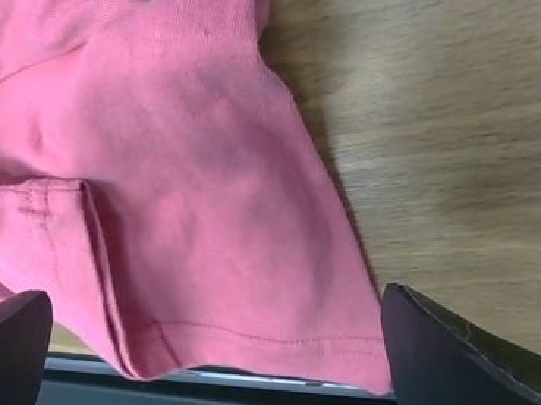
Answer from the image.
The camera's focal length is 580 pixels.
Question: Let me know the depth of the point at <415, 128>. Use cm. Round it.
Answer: 16 cm

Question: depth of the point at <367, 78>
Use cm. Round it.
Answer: 16 cm

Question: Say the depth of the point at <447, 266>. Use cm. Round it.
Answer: 18 cm

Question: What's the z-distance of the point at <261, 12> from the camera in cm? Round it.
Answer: 15 cm

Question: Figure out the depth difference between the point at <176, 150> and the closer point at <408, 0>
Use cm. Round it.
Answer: 3 cm

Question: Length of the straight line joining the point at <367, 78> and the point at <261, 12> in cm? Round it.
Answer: 4 cm

